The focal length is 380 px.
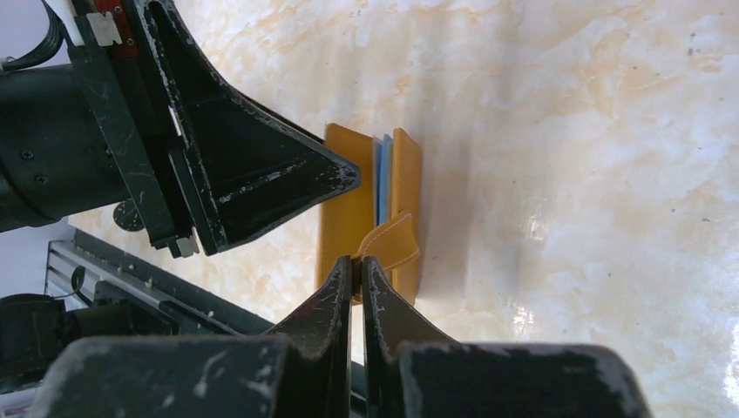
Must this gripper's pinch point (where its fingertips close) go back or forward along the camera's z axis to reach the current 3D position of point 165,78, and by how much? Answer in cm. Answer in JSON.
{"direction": "back", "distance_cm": 1.9}

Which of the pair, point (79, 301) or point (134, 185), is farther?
point (79, 301)

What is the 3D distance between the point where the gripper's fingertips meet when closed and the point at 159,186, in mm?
82

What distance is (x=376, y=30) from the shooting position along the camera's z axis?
27.9 centimetres

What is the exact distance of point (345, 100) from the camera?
0.966 feet

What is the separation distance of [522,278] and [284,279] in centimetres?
19.6

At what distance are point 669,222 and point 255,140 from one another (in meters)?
0.200

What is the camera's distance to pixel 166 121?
0.142 m

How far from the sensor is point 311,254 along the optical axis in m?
0.311

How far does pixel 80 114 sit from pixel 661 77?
0.840 ft

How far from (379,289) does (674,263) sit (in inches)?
6.46

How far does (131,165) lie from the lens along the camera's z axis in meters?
0.132

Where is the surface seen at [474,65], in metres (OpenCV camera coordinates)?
(0.066, -0.093, 0.238)

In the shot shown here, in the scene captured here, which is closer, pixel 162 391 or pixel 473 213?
pixel 162 391

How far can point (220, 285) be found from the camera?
1.238 ft

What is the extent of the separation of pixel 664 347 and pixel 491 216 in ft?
0.349

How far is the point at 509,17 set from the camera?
0.744 ft

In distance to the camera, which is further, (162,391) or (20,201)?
(20,201)

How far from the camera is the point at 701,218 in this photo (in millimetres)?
176

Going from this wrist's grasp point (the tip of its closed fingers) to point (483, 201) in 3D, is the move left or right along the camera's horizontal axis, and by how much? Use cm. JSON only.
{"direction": "right", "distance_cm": 7.4}

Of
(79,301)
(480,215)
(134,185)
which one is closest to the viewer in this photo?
(134,185)

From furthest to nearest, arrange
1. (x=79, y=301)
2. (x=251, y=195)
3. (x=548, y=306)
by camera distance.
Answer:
(x=79, y=301) > (x=548, y=306) > (x=251, y=195)

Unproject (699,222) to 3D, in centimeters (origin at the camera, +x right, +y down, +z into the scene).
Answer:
(15.6, 0.5, 17.7)

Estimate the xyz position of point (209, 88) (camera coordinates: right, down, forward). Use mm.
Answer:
(-61, -47, 143)

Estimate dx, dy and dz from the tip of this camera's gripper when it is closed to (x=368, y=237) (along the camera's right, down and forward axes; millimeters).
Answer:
(3, -10, 8)

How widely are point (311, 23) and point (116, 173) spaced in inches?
9.08

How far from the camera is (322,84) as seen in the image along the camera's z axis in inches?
12.11
